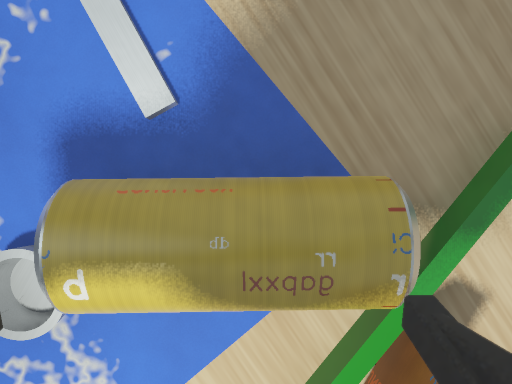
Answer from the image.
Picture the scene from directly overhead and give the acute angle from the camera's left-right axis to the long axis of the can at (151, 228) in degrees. about 1 degree
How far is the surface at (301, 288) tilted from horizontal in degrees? about 26 degrees
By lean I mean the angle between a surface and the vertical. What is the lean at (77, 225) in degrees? about 65 degrees
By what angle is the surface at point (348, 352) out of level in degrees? about 89 degrees
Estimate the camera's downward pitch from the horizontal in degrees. about 86 degrees
